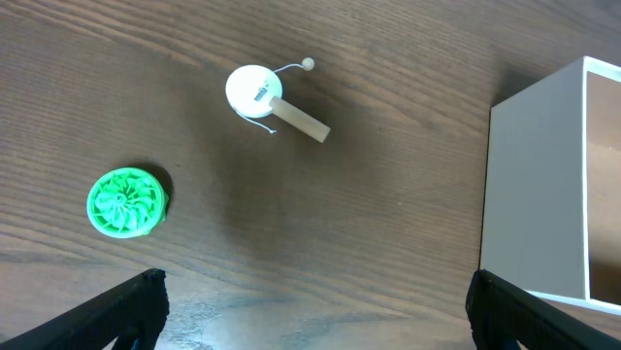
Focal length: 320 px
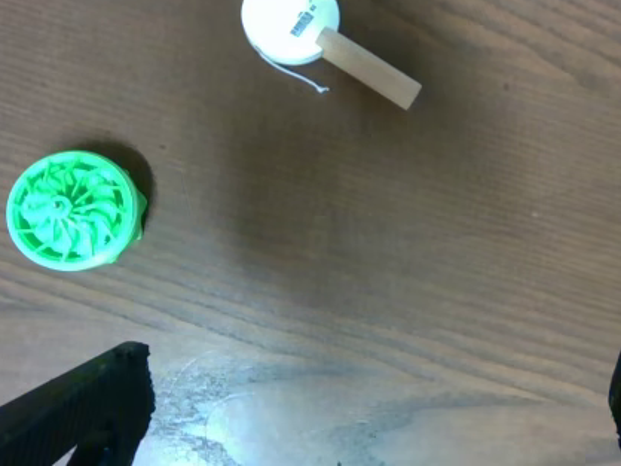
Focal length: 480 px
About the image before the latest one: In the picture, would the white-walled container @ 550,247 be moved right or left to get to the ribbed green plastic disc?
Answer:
Left
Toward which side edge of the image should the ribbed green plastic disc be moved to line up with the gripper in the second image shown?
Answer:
Right
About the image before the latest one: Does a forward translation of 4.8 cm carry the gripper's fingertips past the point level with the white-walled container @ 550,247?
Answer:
No
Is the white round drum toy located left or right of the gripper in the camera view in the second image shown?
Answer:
Left
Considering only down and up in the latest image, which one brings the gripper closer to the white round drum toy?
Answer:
Up
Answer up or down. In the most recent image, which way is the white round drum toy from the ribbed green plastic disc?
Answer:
Up
